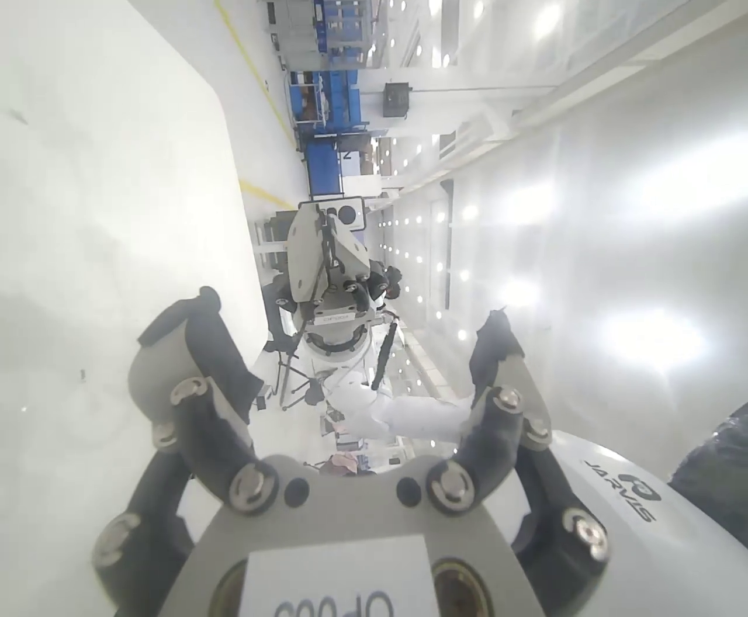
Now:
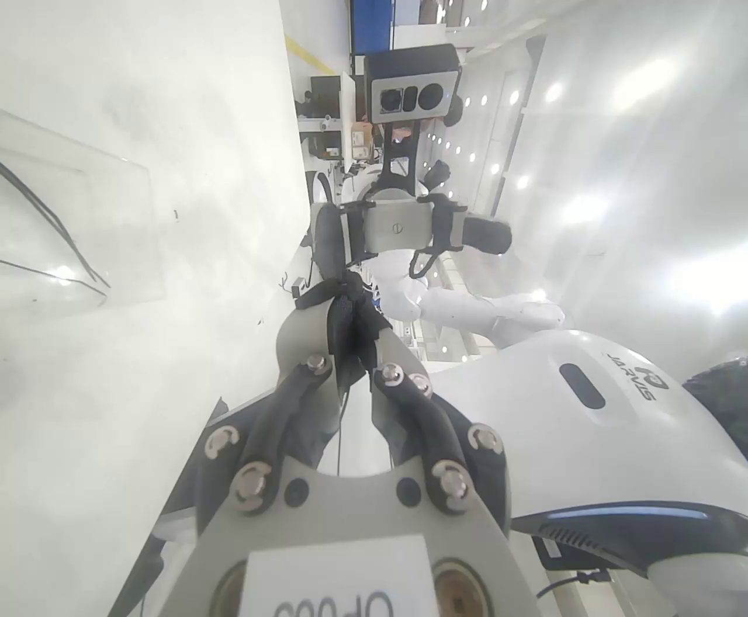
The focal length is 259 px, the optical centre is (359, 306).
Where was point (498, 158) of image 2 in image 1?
[440, 259]
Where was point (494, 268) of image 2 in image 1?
[462, 353]
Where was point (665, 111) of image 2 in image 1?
[552, 221]
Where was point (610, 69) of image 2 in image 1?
[503, 197]
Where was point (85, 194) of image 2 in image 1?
out of view
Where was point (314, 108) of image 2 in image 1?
[276, 235]
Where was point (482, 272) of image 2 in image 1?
[450, 356]
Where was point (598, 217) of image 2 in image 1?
[533, 299]
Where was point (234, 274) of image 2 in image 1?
hidden
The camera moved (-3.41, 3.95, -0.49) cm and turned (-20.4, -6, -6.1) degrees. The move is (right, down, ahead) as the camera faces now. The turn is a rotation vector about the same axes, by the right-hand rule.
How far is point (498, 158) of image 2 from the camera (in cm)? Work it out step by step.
In image 1: (440, 259)
Lens distortion: small
Corrected for the turn = (440, 259) rotated by (20.4, 6, 6.1) degrees = (496, 161)
Shift in y = 161 - 158 = 3 px, too small to triangulate
Depth ≈ 518.2 cm
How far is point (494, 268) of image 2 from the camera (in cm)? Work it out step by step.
In image 1: (462, 353)
Lens distortion: small
Corrected for the turn = (462, 353) rotated by (20.4, 6, 6.1) degrees = (493, 273)
Shift in y = 273 - 268 = 5 px, too small to triangulate
Depth ≈ 537.5 cm
